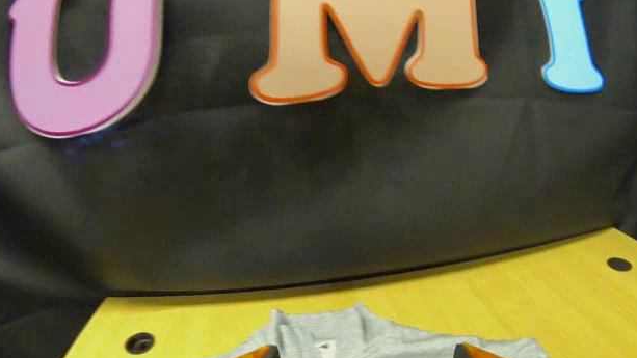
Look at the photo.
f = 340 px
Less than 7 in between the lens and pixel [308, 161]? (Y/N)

N.

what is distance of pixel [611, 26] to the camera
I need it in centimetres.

35.6 cm.

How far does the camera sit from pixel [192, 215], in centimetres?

43.2 cm.

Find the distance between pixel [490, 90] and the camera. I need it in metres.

0.397 m.

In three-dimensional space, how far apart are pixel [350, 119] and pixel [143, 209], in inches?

12.2 in.

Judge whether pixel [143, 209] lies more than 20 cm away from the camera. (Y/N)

Y.

